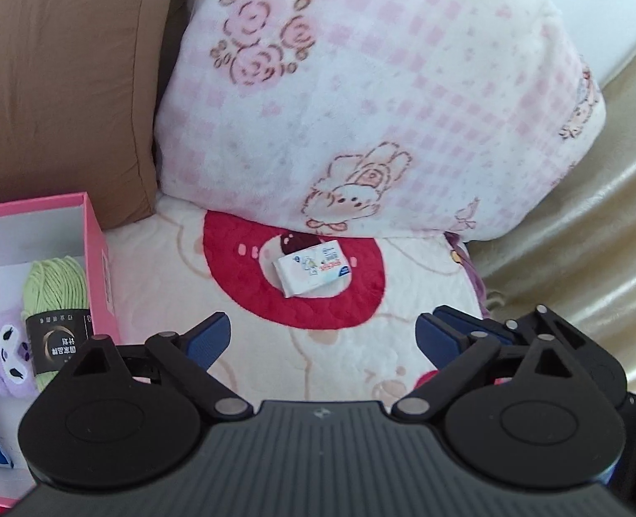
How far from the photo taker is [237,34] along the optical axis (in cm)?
16.1

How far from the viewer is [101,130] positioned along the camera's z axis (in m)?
0.165

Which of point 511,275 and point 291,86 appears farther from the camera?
point 511,275

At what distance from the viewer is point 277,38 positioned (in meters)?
0.165

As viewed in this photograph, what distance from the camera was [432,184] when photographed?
1.138 feet

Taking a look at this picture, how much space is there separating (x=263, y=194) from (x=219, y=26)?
16.2 cm

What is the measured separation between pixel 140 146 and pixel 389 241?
32.7 cm

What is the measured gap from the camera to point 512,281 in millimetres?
707

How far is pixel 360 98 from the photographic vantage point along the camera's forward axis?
22.2 centimetres

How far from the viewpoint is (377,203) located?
348mm

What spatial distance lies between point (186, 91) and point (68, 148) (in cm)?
10.1

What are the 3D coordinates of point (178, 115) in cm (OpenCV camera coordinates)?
(-11.4, -11.5, 21.5)

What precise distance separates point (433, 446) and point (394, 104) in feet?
0.831

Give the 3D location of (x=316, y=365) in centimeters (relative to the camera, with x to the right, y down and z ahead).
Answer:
(-0.1, 11.0, 30.5)

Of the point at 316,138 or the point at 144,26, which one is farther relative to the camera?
the point at 316,138

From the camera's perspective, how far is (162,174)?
10.52 inches

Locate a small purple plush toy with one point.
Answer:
(6, 353)

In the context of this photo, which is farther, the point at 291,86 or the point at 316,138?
the point at 316,138
